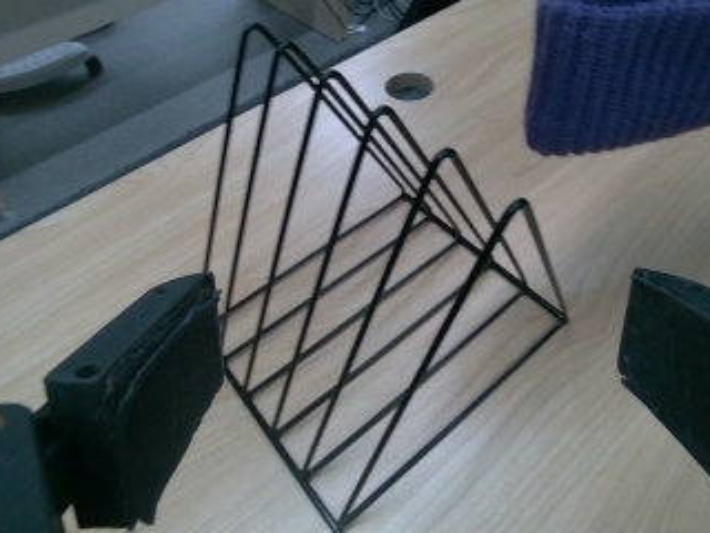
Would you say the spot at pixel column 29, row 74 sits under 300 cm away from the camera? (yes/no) Yes
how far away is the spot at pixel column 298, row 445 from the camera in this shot 28.2 cm
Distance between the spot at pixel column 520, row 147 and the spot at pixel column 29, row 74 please 164.0 cm
